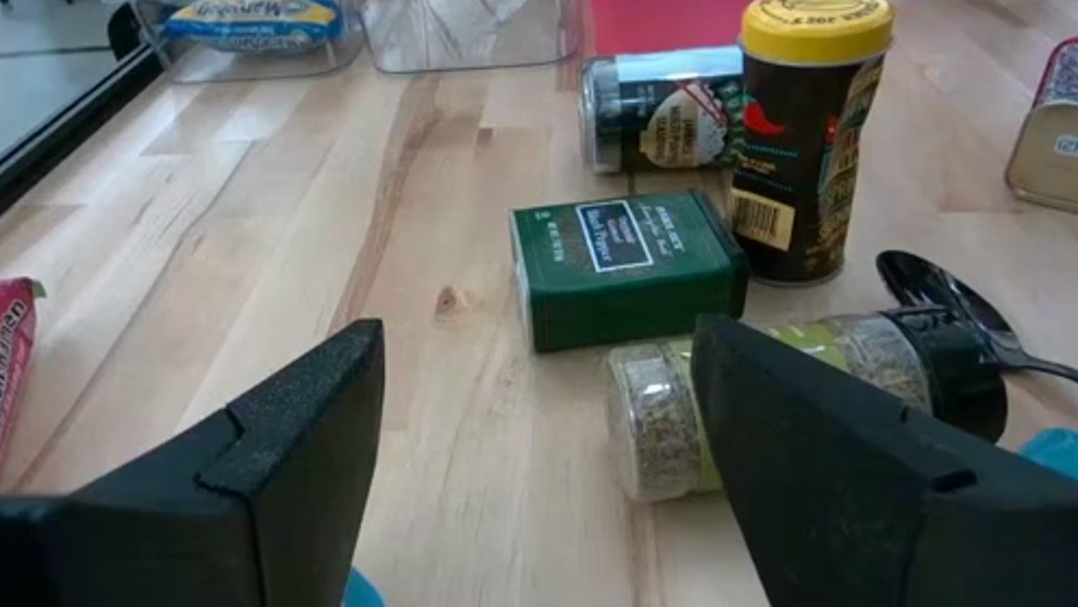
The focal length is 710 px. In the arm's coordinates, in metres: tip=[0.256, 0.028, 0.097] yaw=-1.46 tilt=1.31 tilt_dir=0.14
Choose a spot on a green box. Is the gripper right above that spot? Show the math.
Green box: pixel (629, 266)
Spot straight below the gripper: below the image
Offset right in the image ≈ 0.035 m
Offset up in the image ≈ 0.123 m
Image right, in the arm's axes = (cos(yaw), sin(yaw)) = (cos(-1.46), sin(-1.46)) = (0.111, -0.994)
Image up, in the arm's axes = (-sin(yaw), cos(yaw)) = (0.994, 0.111)
Move = offset right * image right + offset up * image up = 0.035 * (0.111, -0.994) + 0.123 * (0.994, 0.111) = (0.126, -0.021) m
Goal = tip + move = (0.256, 0.028) + (0.126, -0.021) = (0.382, 0.007) m
Distance to move = sqrt(0.126^2 + (-0.021)^2) = 0.128 m
Lined up (within 0.02 m)? 0.128 >= 0.02, so no
